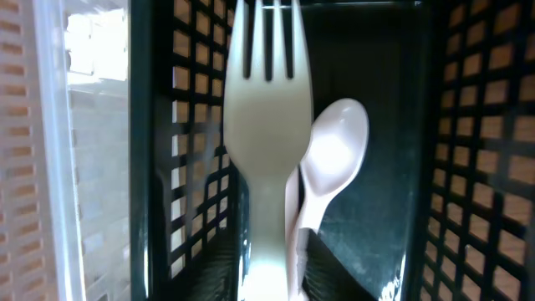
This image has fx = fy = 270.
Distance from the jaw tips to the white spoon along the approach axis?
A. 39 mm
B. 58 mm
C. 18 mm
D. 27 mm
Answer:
B
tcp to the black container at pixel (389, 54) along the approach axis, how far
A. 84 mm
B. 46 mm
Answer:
A
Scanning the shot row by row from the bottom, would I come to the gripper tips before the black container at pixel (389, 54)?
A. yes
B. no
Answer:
A
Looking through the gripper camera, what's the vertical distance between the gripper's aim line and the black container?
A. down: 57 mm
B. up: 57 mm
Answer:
B
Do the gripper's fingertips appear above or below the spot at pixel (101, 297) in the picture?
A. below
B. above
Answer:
B
